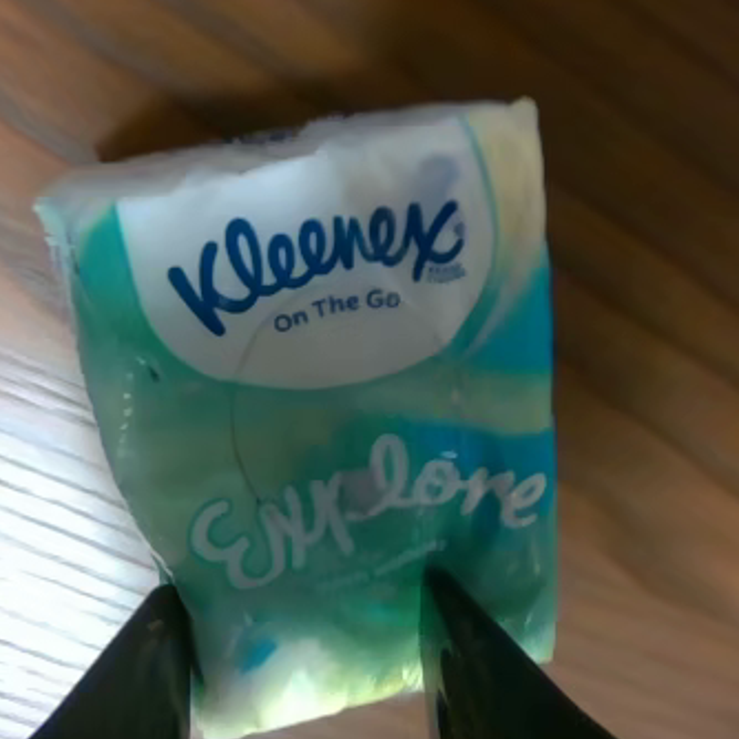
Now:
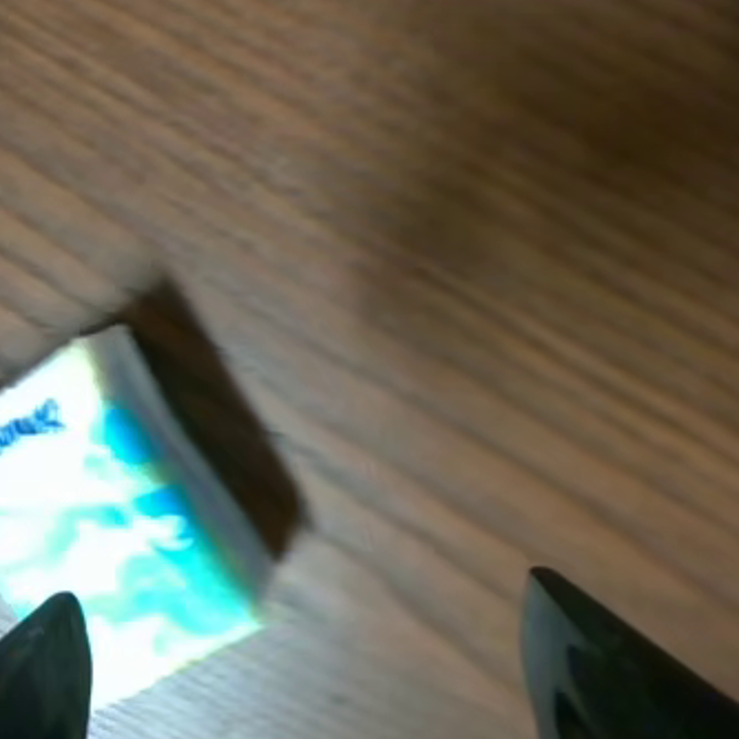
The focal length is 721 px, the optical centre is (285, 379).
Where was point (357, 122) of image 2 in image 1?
out of view
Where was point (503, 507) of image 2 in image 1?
out of view
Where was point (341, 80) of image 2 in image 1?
out of view
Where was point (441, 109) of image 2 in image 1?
out of view
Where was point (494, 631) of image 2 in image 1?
out of view
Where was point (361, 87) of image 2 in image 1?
out of view
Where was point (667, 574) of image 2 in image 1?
out of view
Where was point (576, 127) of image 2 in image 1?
out of view
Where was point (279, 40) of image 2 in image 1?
out of view
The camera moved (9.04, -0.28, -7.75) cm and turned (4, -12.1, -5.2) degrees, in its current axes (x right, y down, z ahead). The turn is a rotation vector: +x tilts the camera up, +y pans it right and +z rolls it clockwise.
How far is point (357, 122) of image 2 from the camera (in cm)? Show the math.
Match in image 1: out of view, so can't triangulate
Depth by eye ≈ 16.0 cm
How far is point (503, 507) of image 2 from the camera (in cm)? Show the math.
Match in image 1: out of view, so can't triangulate
Depth by eye ≈ 17.3 cm
